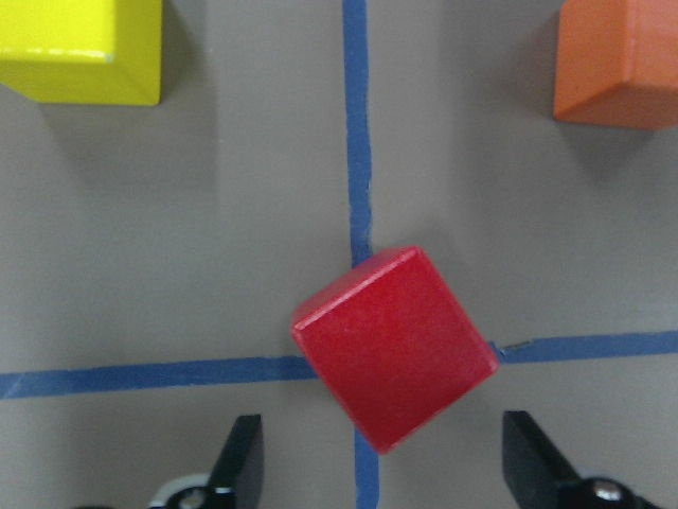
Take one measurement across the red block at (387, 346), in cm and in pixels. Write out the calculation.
True size ~ 4.8 cm
Endpoints: (330, 388), (455, 298)
Size in the image = sqrt((455 - 330)**2 + (388 - 298)**2) = 154 px
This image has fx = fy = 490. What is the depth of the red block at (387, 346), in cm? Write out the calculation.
Depth = focal length * true size / size in the image = 490 * 4.8 / 154 = 15.3 cm
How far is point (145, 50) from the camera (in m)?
0.17
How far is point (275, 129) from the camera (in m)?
0.20
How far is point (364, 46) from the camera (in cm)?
19.9
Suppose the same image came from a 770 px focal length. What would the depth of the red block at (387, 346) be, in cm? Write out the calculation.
Depth = focal length * true size / size in the image = 770 * 4.8 / 154 = 24.0 cm
